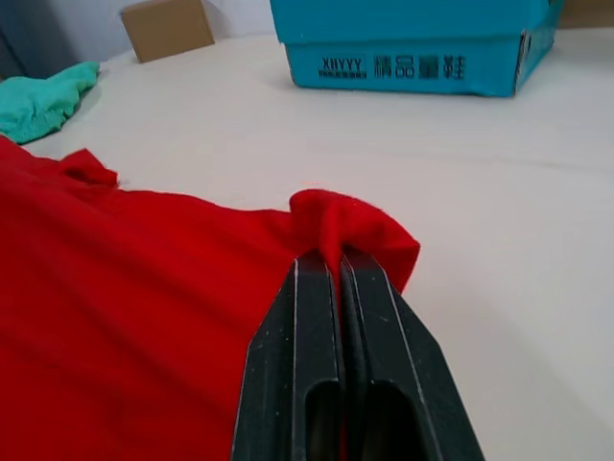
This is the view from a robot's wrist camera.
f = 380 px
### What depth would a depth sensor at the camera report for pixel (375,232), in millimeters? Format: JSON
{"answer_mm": 96}

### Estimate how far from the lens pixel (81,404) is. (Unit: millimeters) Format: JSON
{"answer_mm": 145}

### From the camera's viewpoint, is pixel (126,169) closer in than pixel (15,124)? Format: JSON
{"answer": true}

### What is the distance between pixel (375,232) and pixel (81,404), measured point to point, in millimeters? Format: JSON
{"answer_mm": 135}

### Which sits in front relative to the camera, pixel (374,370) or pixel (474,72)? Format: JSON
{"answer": "pixel (374,370)"}

